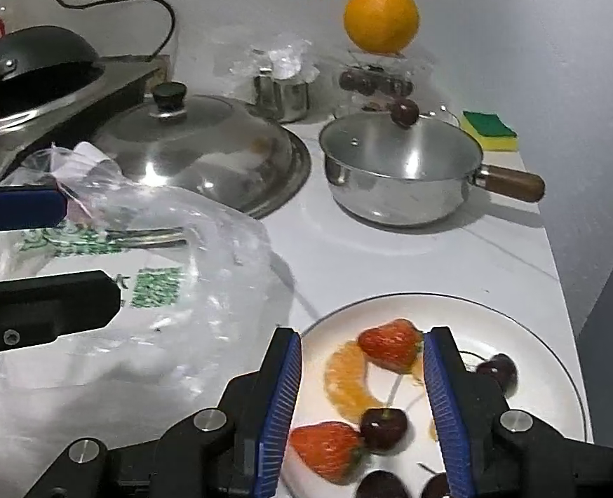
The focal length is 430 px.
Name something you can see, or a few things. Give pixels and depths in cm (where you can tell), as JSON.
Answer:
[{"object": "white plate", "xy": [543, 363], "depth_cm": 24.2}, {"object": "silver pot", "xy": [403, 174]}, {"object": "big orange", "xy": [382, 19], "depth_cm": 44.7}]

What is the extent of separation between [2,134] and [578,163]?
0.864 meters

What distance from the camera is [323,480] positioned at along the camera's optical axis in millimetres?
207

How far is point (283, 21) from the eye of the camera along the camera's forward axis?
0.628 metres

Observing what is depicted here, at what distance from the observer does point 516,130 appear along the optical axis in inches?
24.37

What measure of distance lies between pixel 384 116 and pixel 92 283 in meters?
0.395

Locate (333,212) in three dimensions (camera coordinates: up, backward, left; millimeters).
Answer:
(37, -436, -27)

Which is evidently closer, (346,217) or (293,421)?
(293,421)

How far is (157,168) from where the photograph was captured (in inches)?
16.59

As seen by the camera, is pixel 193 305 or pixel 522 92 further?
pixel 522 92

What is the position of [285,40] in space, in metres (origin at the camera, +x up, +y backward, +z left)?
(0.286, -0.547, 0.036)

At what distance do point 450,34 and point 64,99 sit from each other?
561mm

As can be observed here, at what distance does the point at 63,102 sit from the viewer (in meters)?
0.487

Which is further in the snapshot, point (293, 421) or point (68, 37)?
point (68, 37)

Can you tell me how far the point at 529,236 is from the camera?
1.308 ft

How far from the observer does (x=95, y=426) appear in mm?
241

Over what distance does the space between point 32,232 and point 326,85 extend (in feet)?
1.511

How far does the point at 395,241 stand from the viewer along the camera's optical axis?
0.397m
